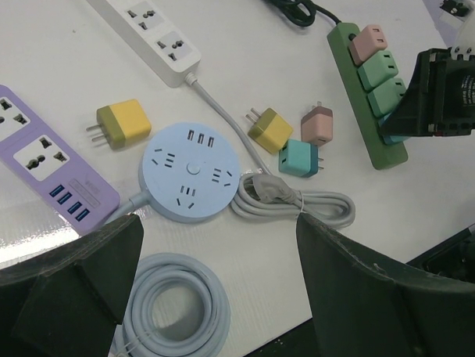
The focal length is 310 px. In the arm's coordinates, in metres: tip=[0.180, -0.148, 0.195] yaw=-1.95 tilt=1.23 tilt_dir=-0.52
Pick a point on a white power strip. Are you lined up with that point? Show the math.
White power strip: at (130, 12)
Where the gripper would land if lowered vertically: (159, 250)
Offset right in the image: about -0.059 m
Offset up in the image: about 0.263 m
Image right, in the arm's axes = (cos(yaw), sin(yaw)) = (cos(-1.95), sin(-1.95)) = (-0.370, -0.929)
Image up, in the arm's axes = (-sin(yaw), cos(yaw)) = (0.929, -0.370)
Move = offset right * image right + offset up * image up = -0.059 * (-0.370, -0.929) + 0.263 * (0.929, -0.370) = (0.266, -0.042) m
Goal = tip + move = (0.180, -0.148) + (0.266, -0.042) = (0.446, -0.190) m
Length of the move = sqrt(0.266^2 + (-0.042)^2) = 0.269 m
Lined up (within 0.02 m)? 0.269 >= 0.02, so no
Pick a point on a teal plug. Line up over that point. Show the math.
Teal plug: at (298, 156)
Where the gripper would land if lowered vertically: (159, 250)
Offset right in the image: about 0.162 m
Offset up in the image: about 0.121 m
Image right, in the arm's axes = (cos(yaw), sin(yaw)) = (cos(-1.95), sin(-1.95)) = (-0.370, -0.929)
Image up, in the arm's axes = (-sin(yaw), cos(yaw)) = (0.929, -0.370)
Move = offset right * image right + offset up * image up = 0.162 * (-0.370, -0.929) + 0.121 * (0.929, -0.370) = (0.052, -0.195) m
Goal = tip + move = (0.180, -0.148) + (0.052, -0.195) = (0.232, -0.343) m
Length of the move = sqrt(0.052^2 + (-0.195)^2) = 0.202 m
Lined up before the move (within 0.02 m)? 0.202 >= 0.02, so no
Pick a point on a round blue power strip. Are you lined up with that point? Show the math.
Round blue power strip: at (189, 170)
Where the gripper would land if lowered vertically: (159, 250)
Offset right in the image: about 0.020 m
Offset up in the image: about 0.081 m
Image right, in the arm's axes = (cos(yaw), sin(yaw)) = (cos(-1.95), sin(-1.95)) = (-0.370, -0.929)
Image up, in the arm's axes = (-sin(yaw), cos(yaw)) = (0.929, -0.370)
Move = offset right * image right + offset up * image up = 0.020 * (-0.370, -0.929) + 0.081 * (0.929, -0.370) = (0.068, -0.049) m
Goal = tip + move = (0.180, -0.148) + (0.068, -0.049) = (0.248, -0.197) m
Length of the move = sqrt(0.068^2 + (-0.049)^2) = 0.084 m
Lined up (within 0.02 m)? 0.084 >= 0.02, so no
